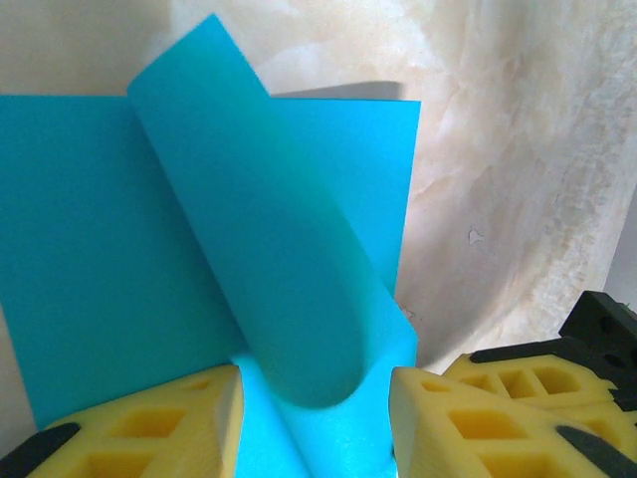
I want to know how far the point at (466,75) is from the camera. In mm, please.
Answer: 129 millimeters.
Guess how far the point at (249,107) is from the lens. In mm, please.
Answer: 63 millimeters.
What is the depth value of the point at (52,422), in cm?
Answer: 6.6 centimeters.
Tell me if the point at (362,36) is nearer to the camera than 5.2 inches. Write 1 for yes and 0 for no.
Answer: 1
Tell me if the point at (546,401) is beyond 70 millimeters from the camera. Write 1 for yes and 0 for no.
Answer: 1
